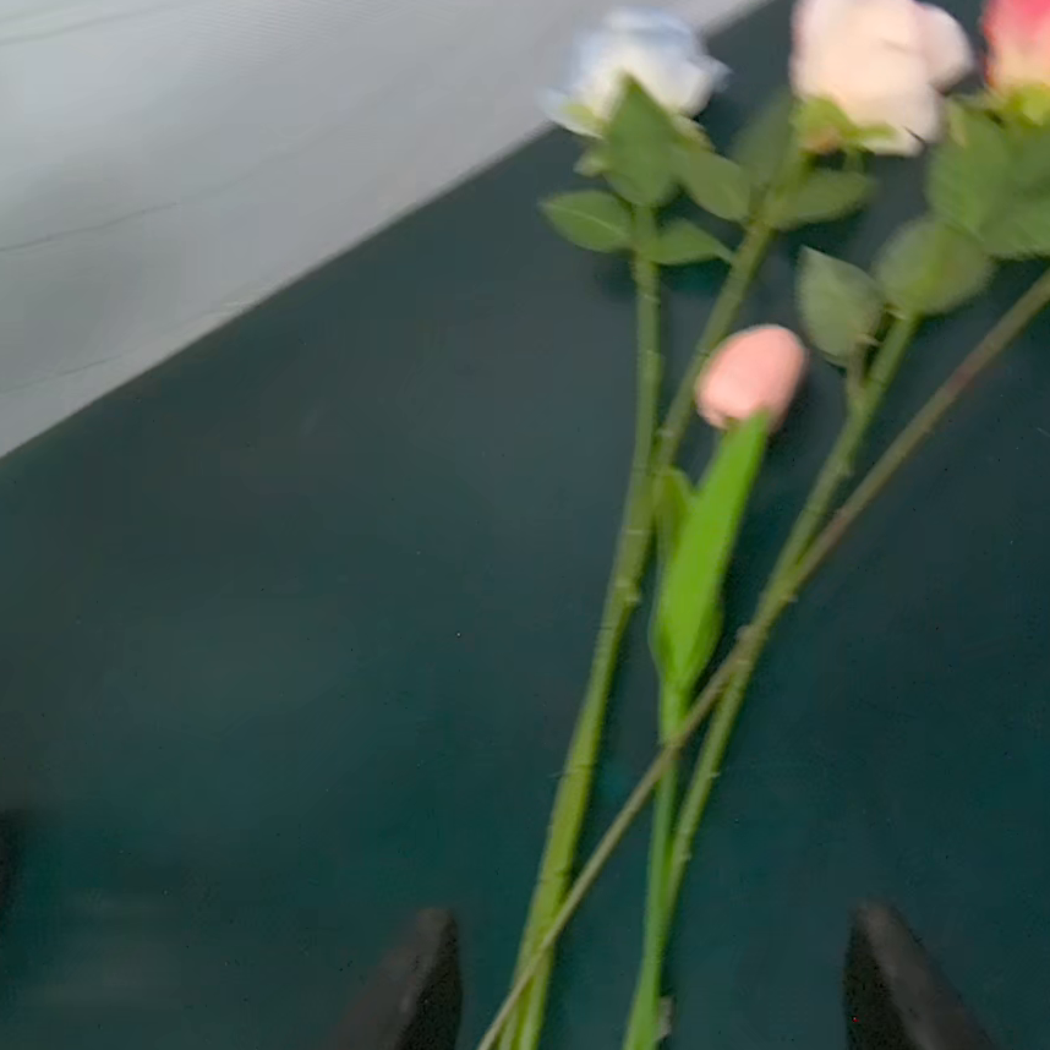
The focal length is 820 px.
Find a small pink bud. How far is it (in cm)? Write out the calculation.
Pixel: (752, 371)
Edges: (725, 429), (779, 327)
Apparent size = sqrt((779 - 725)**2 + (429 - 327)**2) = 115 px
Physical size ~ 4.8 cm
Depth = focal length * physical size / apparent size = 820 * 4.8 / 115 = 34.2 cm
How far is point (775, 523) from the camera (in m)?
0.330
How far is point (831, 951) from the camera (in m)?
0.256
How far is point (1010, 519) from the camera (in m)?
0.295
